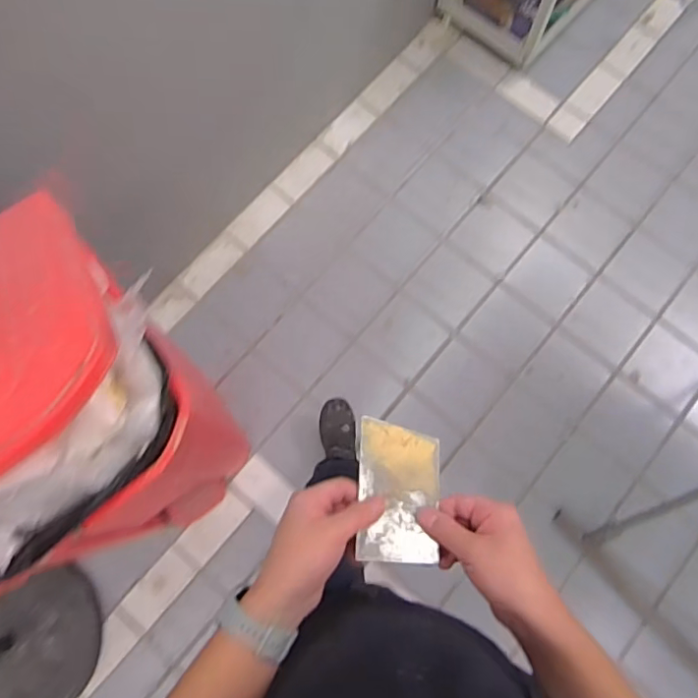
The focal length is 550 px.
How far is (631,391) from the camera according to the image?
1.586 meters

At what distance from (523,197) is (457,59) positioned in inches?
22.12

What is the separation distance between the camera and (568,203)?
1.702 metres

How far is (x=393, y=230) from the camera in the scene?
1674 millimetres

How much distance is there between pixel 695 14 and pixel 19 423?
2.310 m

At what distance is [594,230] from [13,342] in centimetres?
158.1

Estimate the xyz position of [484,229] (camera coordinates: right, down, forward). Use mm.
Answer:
(413, -365, 1689)

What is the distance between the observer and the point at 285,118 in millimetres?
1625

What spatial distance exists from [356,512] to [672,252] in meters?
1.627

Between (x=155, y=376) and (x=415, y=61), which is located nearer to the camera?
(x=155, y=376)

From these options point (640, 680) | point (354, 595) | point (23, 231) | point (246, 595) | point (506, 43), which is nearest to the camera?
point (246, 595)

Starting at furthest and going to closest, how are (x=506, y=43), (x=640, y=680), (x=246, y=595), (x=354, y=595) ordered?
1. (x=506, y=43)
2. (x=640, y=680)
3. (x=354, y=595)
4. (x=246, y=595)

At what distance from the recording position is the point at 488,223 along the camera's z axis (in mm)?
1696

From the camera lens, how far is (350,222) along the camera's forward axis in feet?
5.514

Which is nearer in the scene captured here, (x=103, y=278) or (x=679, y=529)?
(x=103, y=278)

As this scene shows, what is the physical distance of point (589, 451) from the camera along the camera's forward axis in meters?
1.517

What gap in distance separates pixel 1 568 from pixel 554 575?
1.282 meters

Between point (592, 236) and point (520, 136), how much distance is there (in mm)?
392

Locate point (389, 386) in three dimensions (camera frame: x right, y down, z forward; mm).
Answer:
(115, 107, 1559)

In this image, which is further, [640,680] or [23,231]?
[640,680]

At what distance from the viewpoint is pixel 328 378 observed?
1.566 meters

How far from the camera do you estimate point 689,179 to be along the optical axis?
1718mm

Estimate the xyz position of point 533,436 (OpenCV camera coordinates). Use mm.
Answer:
(511, 244, 1532)
